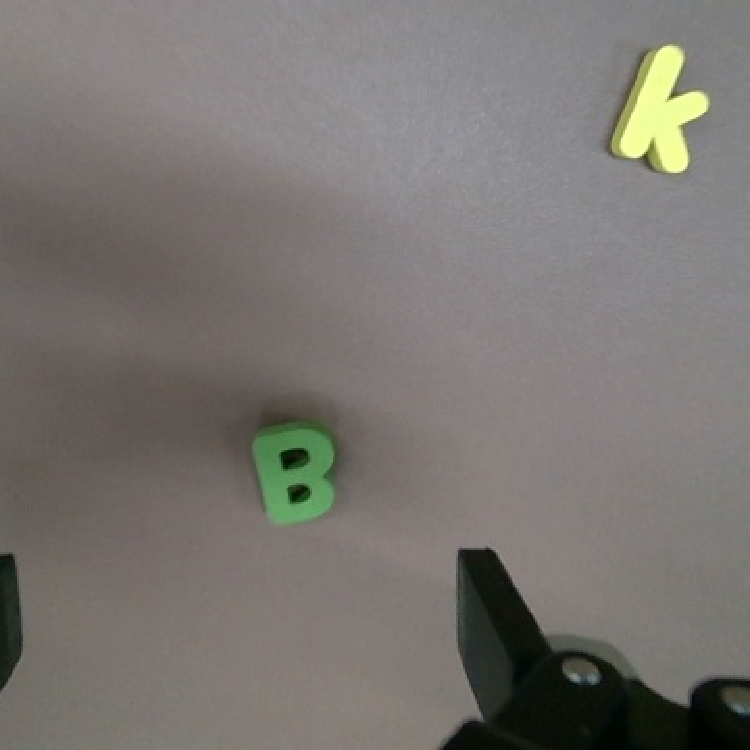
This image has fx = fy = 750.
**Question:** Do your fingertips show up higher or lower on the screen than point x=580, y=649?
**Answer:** higher

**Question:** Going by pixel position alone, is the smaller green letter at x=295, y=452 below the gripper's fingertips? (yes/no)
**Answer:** no

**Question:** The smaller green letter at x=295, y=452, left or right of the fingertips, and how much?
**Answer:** right: 0.5 in

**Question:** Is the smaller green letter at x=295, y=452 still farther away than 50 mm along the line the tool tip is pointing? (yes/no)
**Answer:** yes

